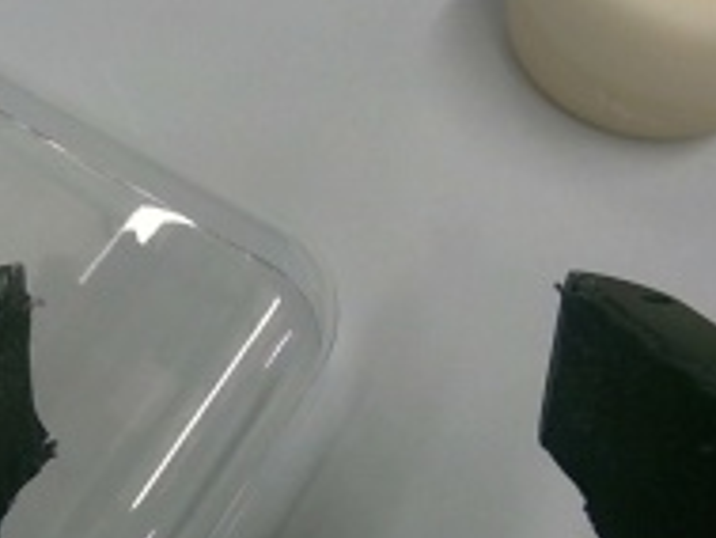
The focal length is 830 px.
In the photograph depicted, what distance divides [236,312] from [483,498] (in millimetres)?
60

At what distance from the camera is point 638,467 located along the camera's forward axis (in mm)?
88

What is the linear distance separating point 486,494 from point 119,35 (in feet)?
0.442

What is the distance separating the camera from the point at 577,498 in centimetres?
16.2

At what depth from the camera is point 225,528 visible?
149mm

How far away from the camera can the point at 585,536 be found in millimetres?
159

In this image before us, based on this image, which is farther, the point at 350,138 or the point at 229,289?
the point at 350,138

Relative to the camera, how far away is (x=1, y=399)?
0.273 feet

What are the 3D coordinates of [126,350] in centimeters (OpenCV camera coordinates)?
(-4.7, 1.6, 16.2)

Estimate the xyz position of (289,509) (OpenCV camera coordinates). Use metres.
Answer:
(-0.013, 0.045, 0.153)

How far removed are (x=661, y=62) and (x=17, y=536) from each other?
155mm

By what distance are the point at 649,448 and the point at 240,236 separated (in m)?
0.108

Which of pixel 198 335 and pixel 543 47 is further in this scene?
pixel 543 47

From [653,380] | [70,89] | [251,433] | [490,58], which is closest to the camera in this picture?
[653,380]

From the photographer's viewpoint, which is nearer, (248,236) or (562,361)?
(562,361)

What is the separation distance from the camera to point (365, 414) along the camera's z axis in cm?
16.3

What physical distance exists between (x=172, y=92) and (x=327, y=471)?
95mm

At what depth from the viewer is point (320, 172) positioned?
187 millimetres

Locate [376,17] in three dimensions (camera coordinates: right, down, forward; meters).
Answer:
(0.004, -0.062, 0.210)

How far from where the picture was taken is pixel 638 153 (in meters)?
0.201

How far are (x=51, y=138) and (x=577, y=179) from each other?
0.392 feet

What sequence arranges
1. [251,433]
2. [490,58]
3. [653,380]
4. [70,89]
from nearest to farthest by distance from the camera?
[653,380]
[251,433]
[70,89]
[490,58]

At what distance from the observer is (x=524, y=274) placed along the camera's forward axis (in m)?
0.182
